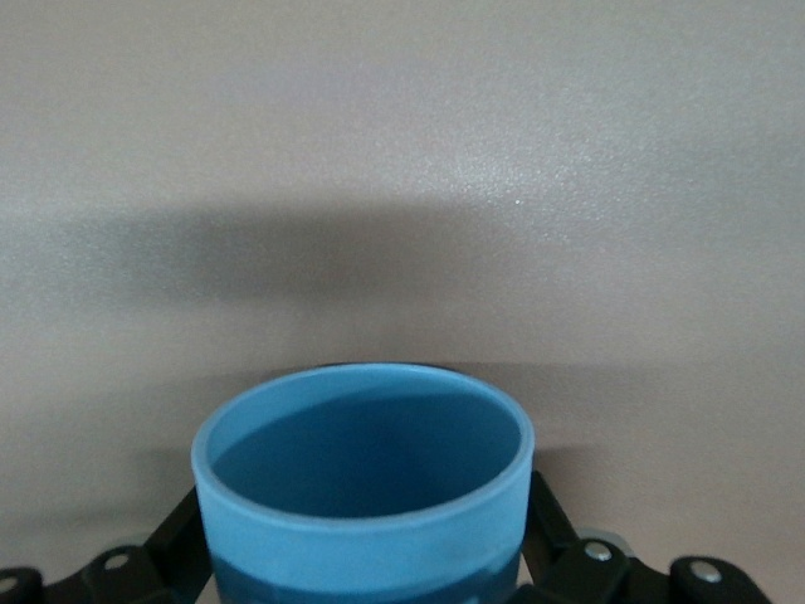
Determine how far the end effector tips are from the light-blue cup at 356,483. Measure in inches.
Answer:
0.5 inches.
